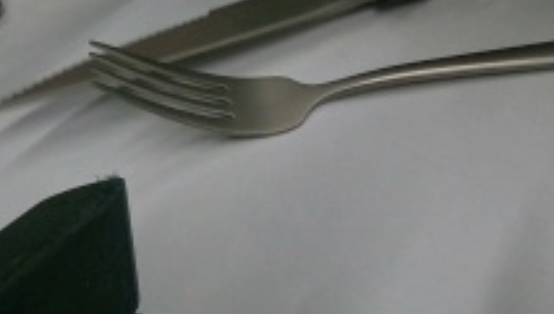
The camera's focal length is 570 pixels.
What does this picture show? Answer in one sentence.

A metal fork and a serrated knife lie on a pale surface, with a dark green wedge-shaped piece at the lower left.

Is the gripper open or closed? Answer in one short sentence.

It can't be told from this view, as no opposing pair of fingers is visible.

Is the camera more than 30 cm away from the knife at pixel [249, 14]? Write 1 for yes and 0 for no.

0

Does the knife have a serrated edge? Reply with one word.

Yes

